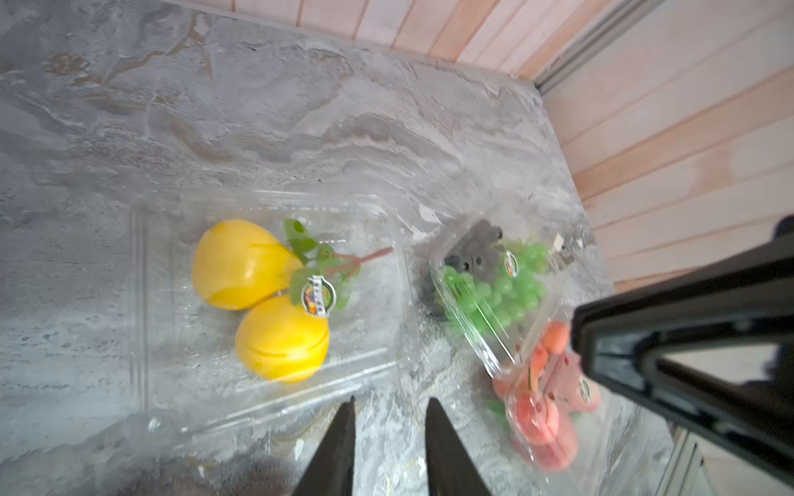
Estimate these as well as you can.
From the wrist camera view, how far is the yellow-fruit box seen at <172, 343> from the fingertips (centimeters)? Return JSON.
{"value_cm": 17.7}

